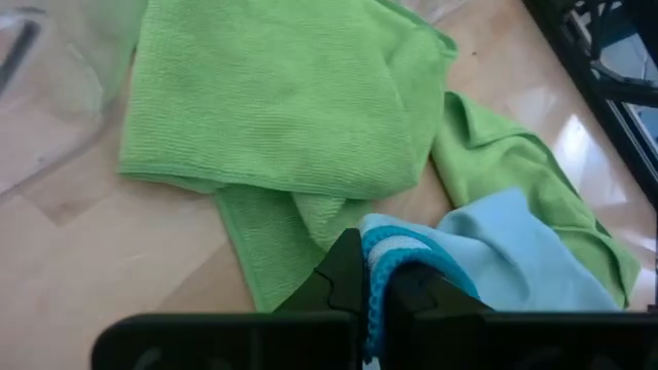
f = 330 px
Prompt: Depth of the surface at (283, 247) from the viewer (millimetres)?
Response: 161 millimetres

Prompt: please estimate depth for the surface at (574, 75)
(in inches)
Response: 17.9 inches

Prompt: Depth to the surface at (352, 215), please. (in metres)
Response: 0.168 metres

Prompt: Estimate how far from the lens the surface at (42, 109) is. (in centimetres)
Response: 12.8 centimetres

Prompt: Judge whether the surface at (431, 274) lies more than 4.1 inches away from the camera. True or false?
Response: false

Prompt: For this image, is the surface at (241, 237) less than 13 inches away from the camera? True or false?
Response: true

